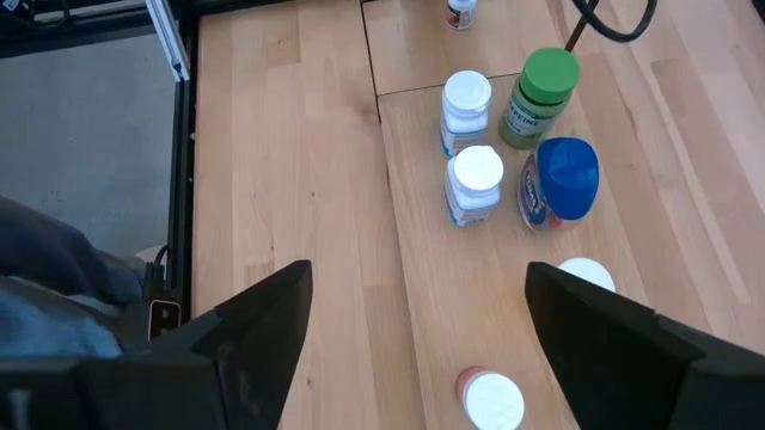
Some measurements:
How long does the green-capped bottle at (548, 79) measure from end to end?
End to end, the green-capped bottle at (548, 79) spans about 101 mm.

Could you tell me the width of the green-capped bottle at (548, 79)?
The real-world width of the green-capped bottle at (548, 79) is close to 46 mm.

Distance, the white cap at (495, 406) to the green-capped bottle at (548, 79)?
From the white cap at (495, 406) to the green-capped bottle at (548, 79) it is 253 mm.

